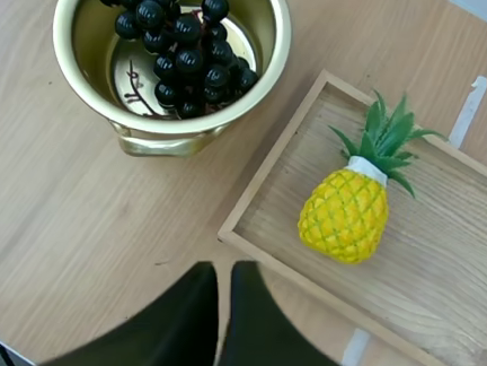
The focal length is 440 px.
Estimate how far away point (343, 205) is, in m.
0.29
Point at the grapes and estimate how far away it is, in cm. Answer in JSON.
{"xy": [168, 33], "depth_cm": 31.6}
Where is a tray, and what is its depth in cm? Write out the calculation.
Pixel: (475, 270)
Edges: (372, 334), (479, 164)
Apparent size = √((479 - 372)² + (334 - 164)²) = 201 px
Real size ≈ 16.0 cm
Depth = focal length × real size / apparent size = 440 × 16.0 / 201 = 35.0 cm
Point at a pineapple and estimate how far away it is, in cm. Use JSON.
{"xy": [345, 212], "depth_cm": 28.9}
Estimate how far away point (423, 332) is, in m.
0.33
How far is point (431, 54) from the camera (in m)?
0.41
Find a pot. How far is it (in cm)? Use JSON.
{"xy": [83, 43], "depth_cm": 32.8}
